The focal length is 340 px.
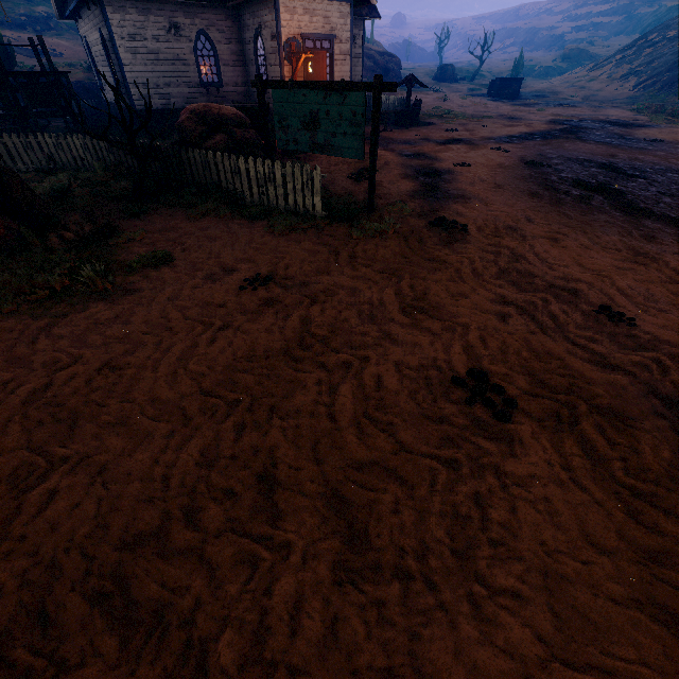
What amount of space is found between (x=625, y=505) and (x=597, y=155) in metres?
14.8

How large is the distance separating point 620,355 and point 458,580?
3.09 meters

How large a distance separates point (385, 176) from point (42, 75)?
45.8 feet

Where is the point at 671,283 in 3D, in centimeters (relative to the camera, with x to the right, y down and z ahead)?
(487, -82, 498)

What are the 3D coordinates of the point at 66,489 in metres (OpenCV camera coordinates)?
(-2.04, 1.12, 2.53)

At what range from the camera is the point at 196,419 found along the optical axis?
3.04 meters

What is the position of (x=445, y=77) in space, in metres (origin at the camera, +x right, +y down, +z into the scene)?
(15.38, -38.11, 49.47)

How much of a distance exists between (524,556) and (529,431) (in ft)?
3.50

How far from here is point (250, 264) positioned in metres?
5.49

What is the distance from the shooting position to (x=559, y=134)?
1652 cm

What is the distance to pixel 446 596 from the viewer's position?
78.9 inches

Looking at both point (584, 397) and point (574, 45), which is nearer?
point (584, 397)

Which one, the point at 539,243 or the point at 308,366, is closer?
the point at 308,366

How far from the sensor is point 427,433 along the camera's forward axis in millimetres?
2938

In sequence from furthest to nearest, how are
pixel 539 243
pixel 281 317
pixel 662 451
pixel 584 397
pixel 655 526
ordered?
pixel 539 243 > pixel 281 317 > pixel 584 397 > pixel 662 451 > pixel 655 526

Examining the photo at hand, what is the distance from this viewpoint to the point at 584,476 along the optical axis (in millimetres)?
2598

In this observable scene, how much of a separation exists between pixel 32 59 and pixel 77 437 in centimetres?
4299

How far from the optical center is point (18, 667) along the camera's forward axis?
178 centimetres

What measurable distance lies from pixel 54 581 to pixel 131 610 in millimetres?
556

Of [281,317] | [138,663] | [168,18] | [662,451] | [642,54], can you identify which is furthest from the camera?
[642,54]

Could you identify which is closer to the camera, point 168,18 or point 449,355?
point 449,355

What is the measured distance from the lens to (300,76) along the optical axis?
53.1 feet

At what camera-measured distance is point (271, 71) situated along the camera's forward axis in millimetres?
16266
